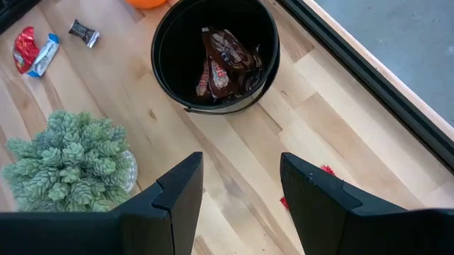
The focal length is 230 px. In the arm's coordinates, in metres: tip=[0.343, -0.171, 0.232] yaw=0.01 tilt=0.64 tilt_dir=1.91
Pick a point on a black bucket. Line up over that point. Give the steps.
Black bucket: at (215, 57)
Going straight down, the gripper lands at: (271, 177)
Gap right in the picture ≈ -0.066 m
Gap up in the picture ≈ 0.159 m
Picture right, in the arm's axes = (cos(yaw), sin(yaw)) = (cos(0.01), sin(0.01)) = (1.000, 0.010)
Picture up, in the arm's axes = (-sin(yaw), cos(yaw)) = (-0.010, 1.000)
Move = gap right × picture right + gap up × picture up = -0.066 × (1.000, 0.010) + 0.159 × (-0.010, 1.000) = (-0.068, 0.158) m
Target = tip + move = (0.343, -0.171) + (-0.068, 0.158) = (0.275, -0.013) m
Length of the move = √((-0.068)² + 0.158²) = 0.172 m
Lined up before the move (within 0.02 m)? 0.172 ≥ 0.02, so no
